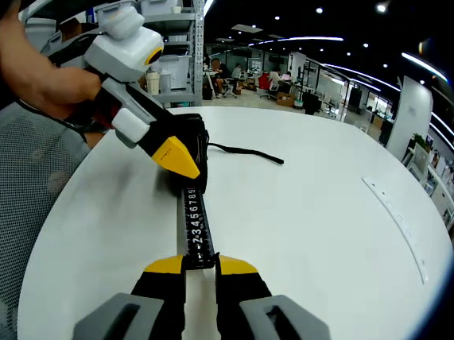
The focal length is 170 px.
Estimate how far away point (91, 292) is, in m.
0.10
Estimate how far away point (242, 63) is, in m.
4.89
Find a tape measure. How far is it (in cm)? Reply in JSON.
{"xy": [199, 253], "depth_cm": 12.1}
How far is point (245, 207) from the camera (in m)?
0.19
